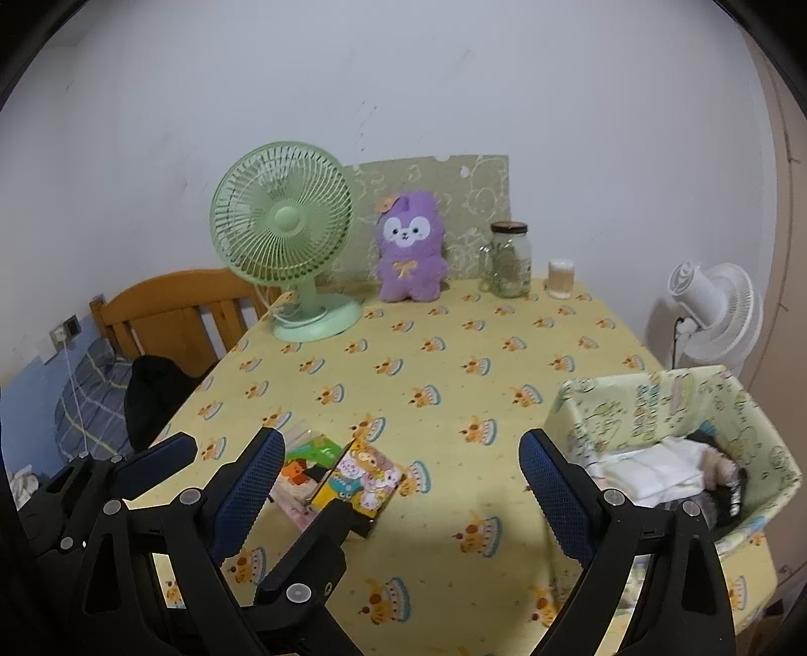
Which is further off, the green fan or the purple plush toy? The purple plush toy.
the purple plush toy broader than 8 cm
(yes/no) Yes.
